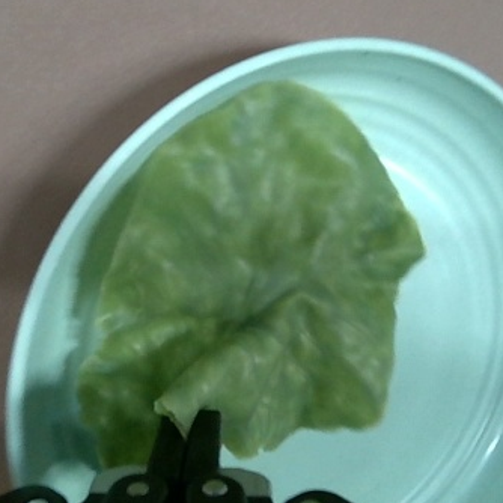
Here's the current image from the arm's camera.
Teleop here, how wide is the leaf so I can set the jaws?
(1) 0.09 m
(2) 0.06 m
1
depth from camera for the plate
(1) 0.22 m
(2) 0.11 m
1
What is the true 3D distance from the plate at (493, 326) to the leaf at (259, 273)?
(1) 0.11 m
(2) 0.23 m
1
